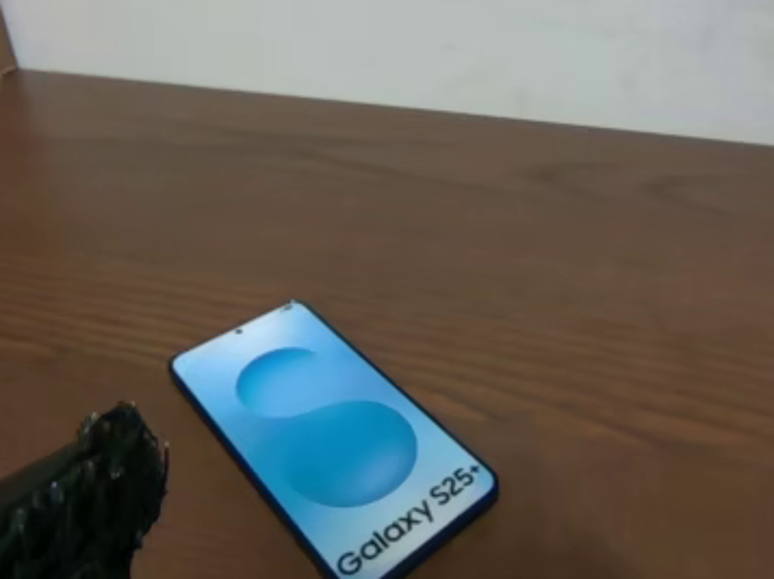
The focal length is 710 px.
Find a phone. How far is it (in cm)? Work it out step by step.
Pixel: (363, 471)
Endpoints: (258, 491), (392, 384)
Apparent span = √((392 - 258)² + (491 - 384)²) = 171 px
Actual span ≈ 7.3 cm
Depth = focal length · actual span / apparent span = 710 · 7.3 / 171 = 30.3 cm
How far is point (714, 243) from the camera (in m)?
0.45
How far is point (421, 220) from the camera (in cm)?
46.2
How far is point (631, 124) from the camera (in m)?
0.60
